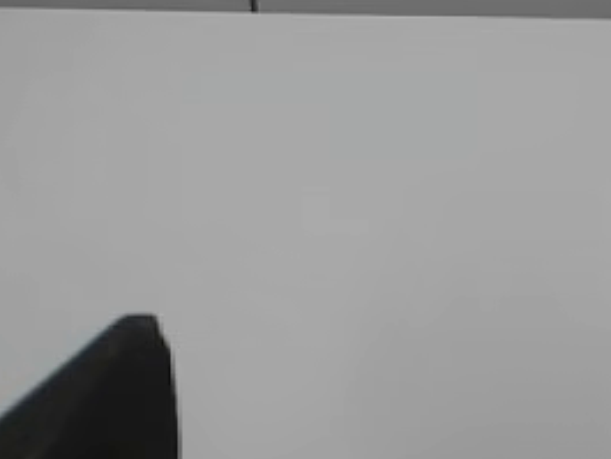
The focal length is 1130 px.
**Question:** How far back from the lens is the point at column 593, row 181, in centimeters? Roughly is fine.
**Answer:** Close to 52 cm.

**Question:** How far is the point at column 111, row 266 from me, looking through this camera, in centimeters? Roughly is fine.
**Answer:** About 51 cm.

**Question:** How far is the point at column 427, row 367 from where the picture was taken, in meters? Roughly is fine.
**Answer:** It's roughly 0.45 m from the lens.

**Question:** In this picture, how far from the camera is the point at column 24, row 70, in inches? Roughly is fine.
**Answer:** That's 24 in.

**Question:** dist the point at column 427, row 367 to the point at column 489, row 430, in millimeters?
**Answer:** About 38 mm, straight-line.

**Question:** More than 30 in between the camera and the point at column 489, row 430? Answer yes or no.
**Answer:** No.

